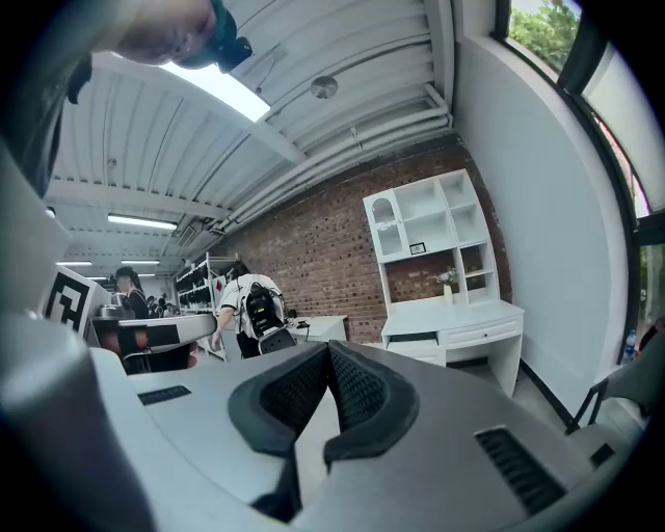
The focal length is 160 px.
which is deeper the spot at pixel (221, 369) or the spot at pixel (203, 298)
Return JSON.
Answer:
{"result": "spot at pixel (203, 298)"}
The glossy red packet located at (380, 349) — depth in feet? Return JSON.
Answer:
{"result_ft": null}
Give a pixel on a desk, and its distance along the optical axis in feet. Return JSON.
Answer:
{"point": [453, 311], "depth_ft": 3.5}
